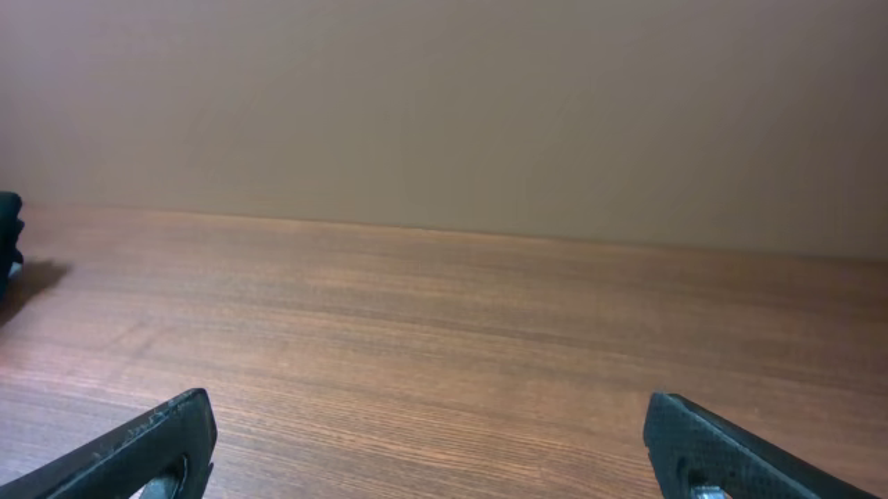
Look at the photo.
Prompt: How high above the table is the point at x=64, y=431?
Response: About 0.0 cm

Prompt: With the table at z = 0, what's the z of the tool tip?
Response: About 18.8 cm

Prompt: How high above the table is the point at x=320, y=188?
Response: About 5.3 cm

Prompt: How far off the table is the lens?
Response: About 26.1 cm

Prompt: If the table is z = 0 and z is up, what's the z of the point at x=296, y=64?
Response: About 22.4 cm

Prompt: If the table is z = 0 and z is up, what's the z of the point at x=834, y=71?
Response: About 21.5 cm

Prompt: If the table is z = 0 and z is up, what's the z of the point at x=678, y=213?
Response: About 4.9 cm

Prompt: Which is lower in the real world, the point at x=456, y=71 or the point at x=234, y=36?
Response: The point at x=456, y=71

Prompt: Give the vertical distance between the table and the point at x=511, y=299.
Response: About 0.0 cm

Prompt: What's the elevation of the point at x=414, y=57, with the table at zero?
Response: About 23.0 cm

